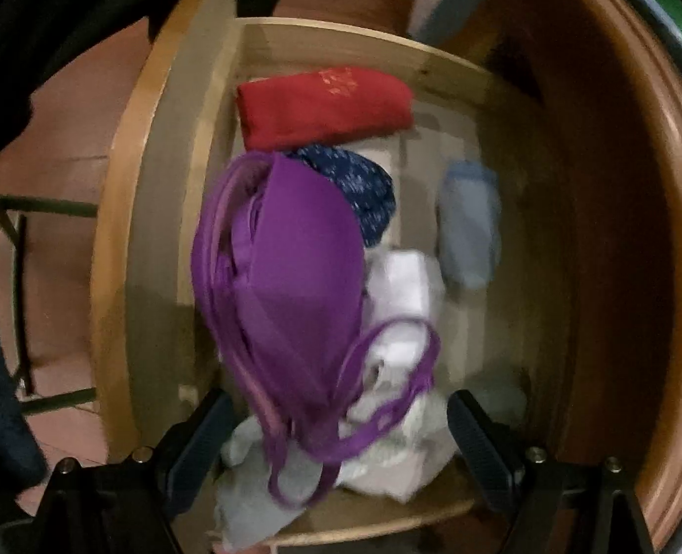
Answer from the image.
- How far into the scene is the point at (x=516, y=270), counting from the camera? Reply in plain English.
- I'd estimate 24.1 cm.
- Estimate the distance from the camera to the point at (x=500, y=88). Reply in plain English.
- I'd estimate 20.5 cm.
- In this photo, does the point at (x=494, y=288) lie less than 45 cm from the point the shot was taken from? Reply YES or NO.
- YES
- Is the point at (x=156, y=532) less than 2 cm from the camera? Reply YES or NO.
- NO
